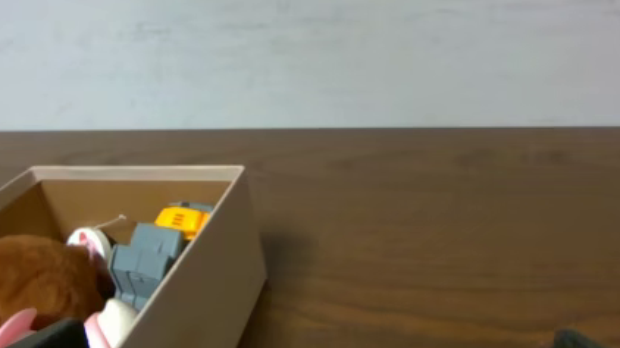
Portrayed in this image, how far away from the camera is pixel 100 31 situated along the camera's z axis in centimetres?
65.0

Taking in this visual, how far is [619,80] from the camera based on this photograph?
515 mm

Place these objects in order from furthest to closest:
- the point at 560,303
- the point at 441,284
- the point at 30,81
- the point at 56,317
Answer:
the point at 30,81 > the point at 441,284 > the point at 560,303 > the point at 56,317

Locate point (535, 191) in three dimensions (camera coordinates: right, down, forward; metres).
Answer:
(0.213, 0.017, 0.447)

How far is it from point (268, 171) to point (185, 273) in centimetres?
30.6

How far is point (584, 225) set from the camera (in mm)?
393

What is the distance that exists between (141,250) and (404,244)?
0.213 metres

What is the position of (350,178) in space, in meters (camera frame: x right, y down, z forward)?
(0.044, 0.005, 0.513)

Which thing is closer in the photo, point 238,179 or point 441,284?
point 238,179

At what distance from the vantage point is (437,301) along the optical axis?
0.337 metres

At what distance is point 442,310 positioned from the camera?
32.9 centimetres

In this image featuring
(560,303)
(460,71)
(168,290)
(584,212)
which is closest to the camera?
(168,290)

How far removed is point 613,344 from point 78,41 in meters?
0.697

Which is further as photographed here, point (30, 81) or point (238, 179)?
point (30, 81)

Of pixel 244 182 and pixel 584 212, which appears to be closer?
pixel 244 182

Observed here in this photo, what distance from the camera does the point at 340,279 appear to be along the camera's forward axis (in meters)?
0.371

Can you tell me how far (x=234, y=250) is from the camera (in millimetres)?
313

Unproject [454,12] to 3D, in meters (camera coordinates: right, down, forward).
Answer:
(0.158, -0.176, 0.523)

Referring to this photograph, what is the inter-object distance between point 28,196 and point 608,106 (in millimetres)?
588

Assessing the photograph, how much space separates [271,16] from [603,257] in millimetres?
430

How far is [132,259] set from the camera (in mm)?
288

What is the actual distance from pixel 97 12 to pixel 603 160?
0.632 meters

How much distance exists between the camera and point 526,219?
0.411m
